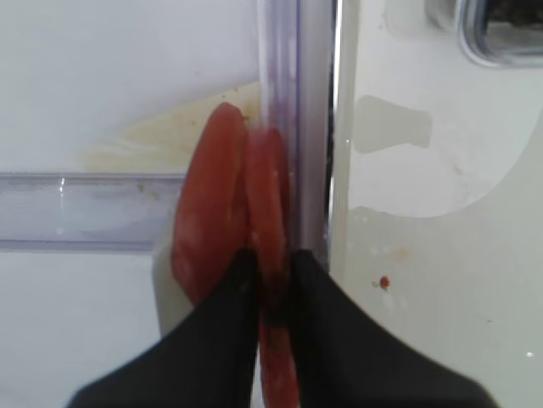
In terms of depth, which comes first from the camera: pixel (117,126) or pixel (255,291)? Tell me briefly. Answer: Looks like pixel (255,291).
distance from camera to pixel (221,315)? Tell me briefly. Answer: 8.2 cm, roughly.
What's the straight distance from pixel (255,291) over to pixel (120,244)? Answer in a sentence. Answer: The distance is about 9.5 cm.
Relative to the camera, is pixel (120,244) farther off than pixel (220,319)? (Y/N) Answer: Y
Could you estimate how far pixel (432,127) is from the camera? Answer in a sentence. Answer: It's about 14.8 cm away.
Please estimate how far pixel (220,319) lies from pixel (522,215). Tell me briefly. Answer: Around 13.1 cm, point to point.
I need to know if pixel (522,215) is closer than 22 cm to the camera. (Y/N) Answer: Y
how far is pixel (117,126) from pixel (221,315) in real life
Tell me briefly. Answer: Around 10.2 cm.
